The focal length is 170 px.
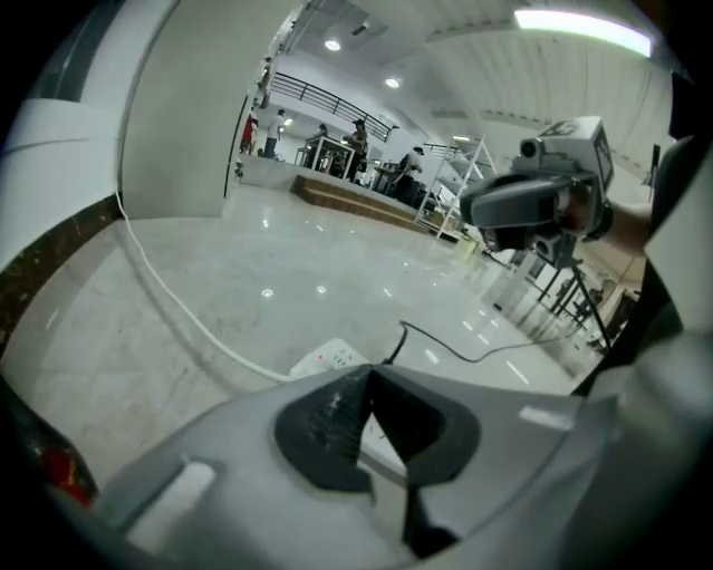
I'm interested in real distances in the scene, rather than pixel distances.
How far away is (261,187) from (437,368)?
191.2cm

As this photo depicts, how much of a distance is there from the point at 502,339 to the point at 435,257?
777mm

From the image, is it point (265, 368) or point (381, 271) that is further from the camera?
point (381, 271)

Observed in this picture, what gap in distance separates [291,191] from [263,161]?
426 mm

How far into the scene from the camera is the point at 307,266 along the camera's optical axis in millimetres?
424

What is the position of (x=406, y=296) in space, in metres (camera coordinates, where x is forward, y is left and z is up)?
(0.460, -0.142, -0.032)

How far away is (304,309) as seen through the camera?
0.954 feet

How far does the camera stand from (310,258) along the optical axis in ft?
1.530

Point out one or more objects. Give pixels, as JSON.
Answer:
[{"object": "thin black cord", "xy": [426, 334]}, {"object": "strip", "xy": [327, 358]}]

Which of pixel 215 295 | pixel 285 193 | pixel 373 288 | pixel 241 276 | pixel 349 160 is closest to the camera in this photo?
pixel 215 295

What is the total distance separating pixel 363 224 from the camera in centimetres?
117.7

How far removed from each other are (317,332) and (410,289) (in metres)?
0.345

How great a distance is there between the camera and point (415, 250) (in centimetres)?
103.8

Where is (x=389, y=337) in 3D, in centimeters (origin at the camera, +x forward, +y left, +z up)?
(30.0, -6.2, -9.8)

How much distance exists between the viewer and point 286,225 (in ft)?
2.097

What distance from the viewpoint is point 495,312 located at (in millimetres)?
604

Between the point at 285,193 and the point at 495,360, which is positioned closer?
the point at 495,360

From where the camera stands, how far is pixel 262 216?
0.650 m
